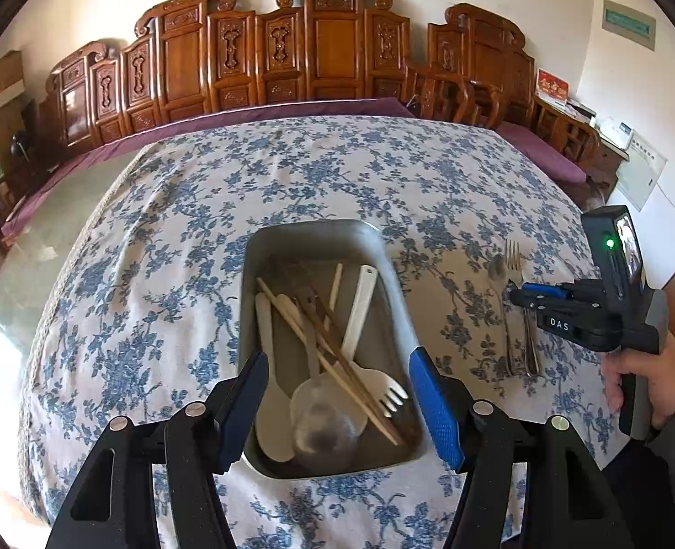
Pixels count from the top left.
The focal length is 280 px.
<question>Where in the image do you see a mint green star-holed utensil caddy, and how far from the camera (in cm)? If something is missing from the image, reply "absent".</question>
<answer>absent</answer>
<question>What distance is the white plastic fork from the camera at? Measure in cm. Reply in plain English. If something is missing from the image, reply "absent".</question>
<answer>The camera's distance to the white plastic fork comes out to 19.2 cm.</answer>
<question>How far is it from the spot at (431,501) over to the metal tray seen at (313,230)? Measure in cm. Reply in plain English. If something is missing from the image, reply "absent".</question>
<answer>As the crow flies, the spot at (431,501) to the metal tray seen at (313,230) is 25.7 cm.</answer>
